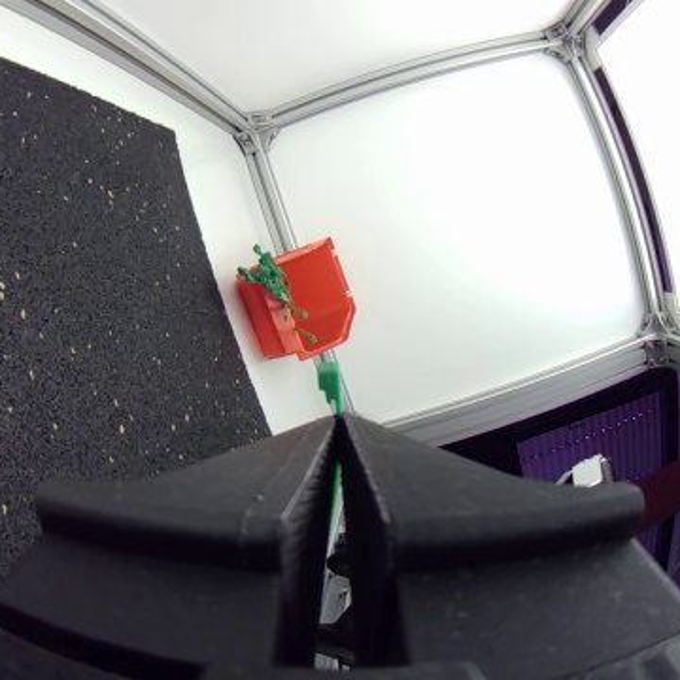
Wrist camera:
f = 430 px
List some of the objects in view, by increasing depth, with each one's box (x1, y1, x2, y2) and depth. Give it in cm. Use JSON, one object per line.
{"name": "green plastic toy", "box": [238, 246, 317, 344], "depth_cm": 50.8}
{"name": "red plastic bin", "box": [236, 238, 355, 361], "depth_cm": 76.7}

